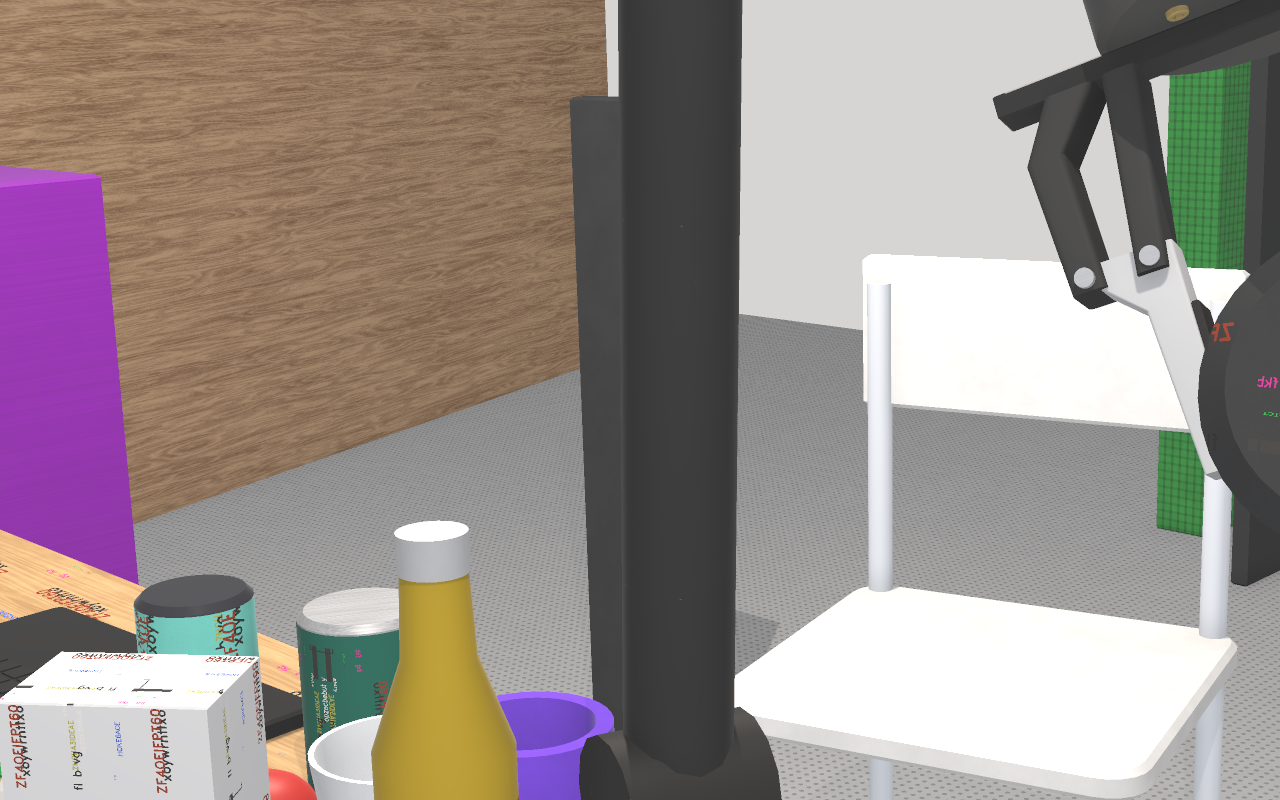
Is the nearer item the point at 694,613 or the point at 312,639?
the point at 694,613

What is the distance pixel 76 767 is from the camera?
0.76 metres

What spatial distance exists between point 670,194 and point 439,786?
0.25m

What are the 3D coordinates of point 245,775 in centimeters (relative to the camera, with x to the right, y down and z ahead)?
(-16.9, 16.1, 78.9)

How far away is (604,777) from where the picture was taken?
756mm

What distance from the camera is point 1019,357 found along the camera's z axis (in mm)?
2001

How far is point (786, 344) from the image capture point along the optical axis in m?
6.16

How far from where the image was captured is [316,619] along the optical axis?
3.324 feet

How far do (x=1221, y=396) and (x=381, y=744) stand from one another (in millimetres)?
479

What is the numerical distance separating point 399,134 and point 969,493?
1835 millimetres

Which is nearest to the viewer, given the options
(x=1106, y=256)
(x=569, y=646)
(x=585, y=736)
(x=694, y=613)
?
(x=1106, y=256)

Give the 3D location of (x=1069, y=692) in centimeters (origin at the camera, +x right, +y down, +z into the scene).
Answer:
(42.3, 28.8, 180.8)

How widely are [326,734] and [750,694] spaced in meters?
0.97

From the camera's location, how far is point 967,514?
4.09 m

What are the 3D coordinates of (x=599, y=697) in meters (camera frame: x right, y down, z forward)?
(-0.061, 0.445, 2.750)

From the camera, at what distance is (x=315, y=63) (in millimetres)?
4643

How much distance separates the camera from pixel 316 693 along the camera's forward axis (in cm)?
101.5

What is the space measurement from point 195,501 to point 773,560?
1468 millimetres

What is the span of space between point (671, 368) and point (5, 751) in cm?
32.5

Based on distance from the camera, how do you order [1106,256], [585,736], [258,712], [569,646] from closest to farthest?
1. [1106,256]
2. [258,712]
3. [585,736]
4. [569,646]

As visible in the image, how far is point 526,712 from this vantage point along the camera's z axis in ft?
3.47

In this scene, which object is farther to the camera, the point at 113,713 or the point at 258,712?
the point at 258,712

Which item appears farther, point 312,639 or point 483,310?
point 483,310
